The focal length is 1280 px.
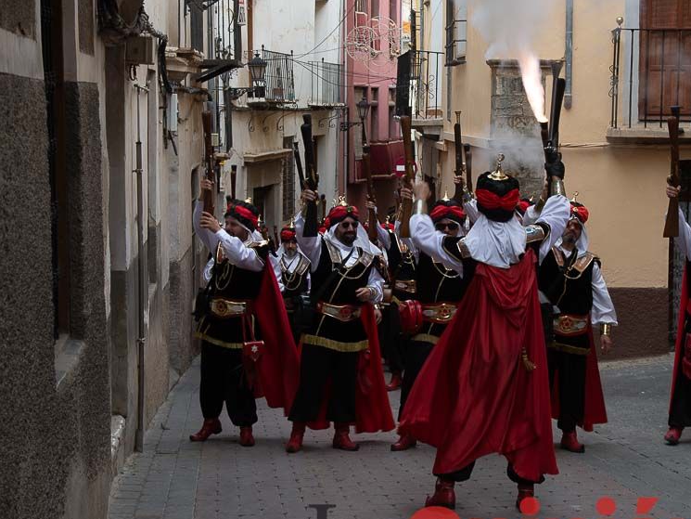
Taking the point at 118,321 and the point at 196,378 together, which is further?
the point at 196,378

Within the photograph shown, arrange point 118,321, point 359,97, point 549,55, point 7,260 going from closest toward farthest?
point 7,260
point 118,321
point 549,55
point 359,97

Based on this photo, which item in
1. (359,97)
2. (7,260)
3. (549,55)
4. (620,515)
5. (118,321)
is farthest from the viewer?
(359,97)

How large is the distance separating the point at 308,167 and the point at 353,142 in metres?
27.3

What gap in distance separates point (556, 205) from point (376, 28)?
30.4 m

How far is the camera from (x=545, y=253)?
8.39 metres

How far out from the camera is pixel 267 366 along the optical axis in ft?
34.1

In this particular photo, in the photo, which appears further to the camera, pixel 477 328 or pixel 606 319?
pixel 606 319

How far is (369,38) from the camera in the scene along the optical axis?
3671cm

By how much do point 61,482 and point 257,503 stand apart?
2.92 meters

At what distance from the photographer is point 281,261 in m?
11.4

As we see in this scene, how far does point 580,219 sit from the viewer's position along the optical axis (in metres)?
9.72

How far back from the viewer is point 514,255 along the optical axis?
755cm

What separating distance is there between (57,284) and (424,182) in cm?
297

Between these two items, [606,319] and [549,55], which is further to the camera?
[549,55]

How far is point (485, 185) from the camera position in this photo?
7607mm

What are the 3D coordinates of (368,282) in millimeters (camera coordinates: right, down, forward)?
(179, 178, 9856)

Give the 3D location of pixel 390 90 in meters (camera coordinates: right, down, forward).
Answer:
(1.36, -5.06, 38.19)

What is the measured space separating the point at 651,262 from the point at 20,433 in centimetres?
1151

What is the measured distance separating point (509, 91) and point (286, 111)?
13912mm

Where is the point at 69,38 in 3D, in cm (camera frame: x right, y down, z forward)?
(-127, -101, 592)

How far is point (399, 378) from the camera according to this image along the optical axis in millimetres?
14589

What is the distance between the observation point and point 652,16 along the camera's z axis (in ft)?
49.0
